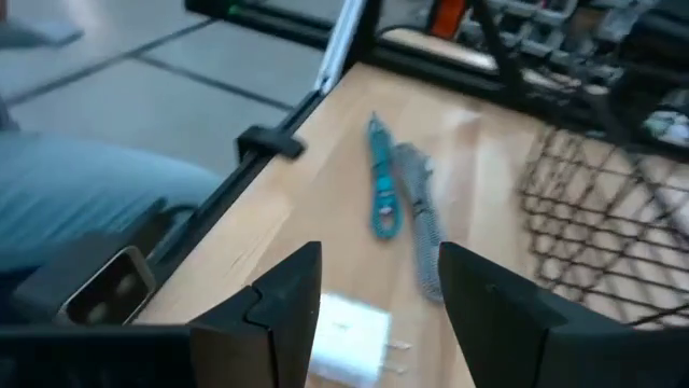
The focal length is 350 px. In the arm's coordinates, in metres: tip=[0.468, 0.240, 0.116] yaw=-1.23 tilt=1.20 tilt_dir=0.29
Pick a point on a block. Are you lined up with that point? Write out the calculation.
Block: at (350, 336)
Going straight down, the gripper lands at: (342, 377)
Error right in the image ≈ 0.003 m
Error up in the image ≈ 0.018 m
Image right, in the arm's axes = (cos(yaw), sin(yaw)) = (cos(-1.23), sin(-1.23)) = (0.334, -0.942)
Image up, in the arm's axes = (-sin(yaw), cos(yaw)) = (0.942, 0.334)
Move = error right · image right + error up · image up = 0.003 · (0.334, -0.942) + 0.018 · (0.942, 0.334) = (0.018, 0.003) m
Target = tip + move = (0.468, 0.240) + (0.018, 0.003) = (0.486, 0.243) m
Length of the move = √(0.018² + 0.003²) = 0.018 m
Lined up (within 0.02 m)? 0.018 < 0.02, so yes
